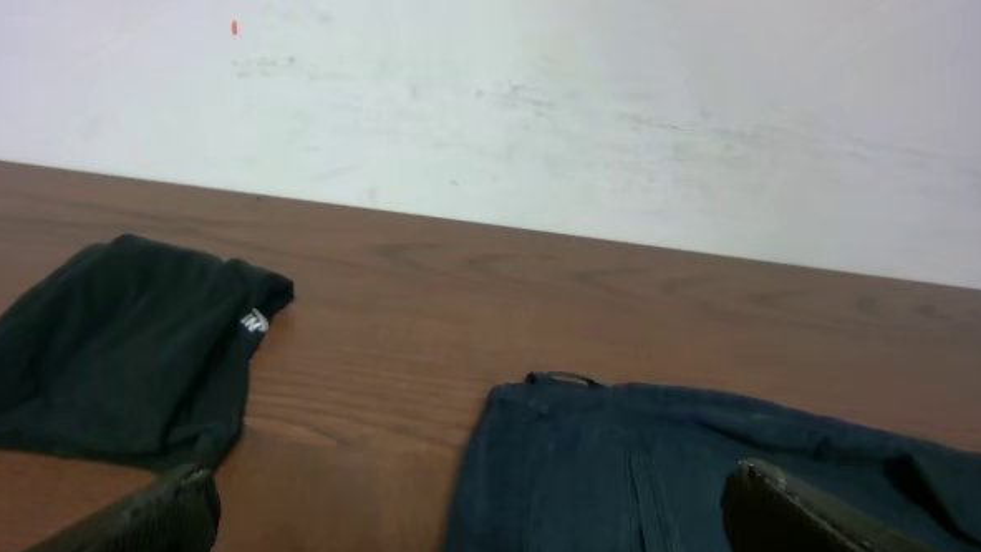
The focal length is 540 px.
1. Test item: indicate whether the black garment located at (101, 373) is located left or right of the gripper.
left
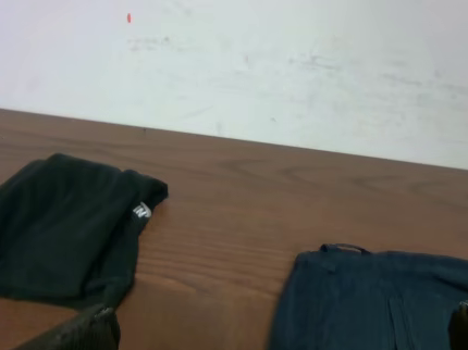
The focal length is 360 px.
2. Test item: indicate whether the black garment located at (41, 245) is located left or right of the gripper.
left
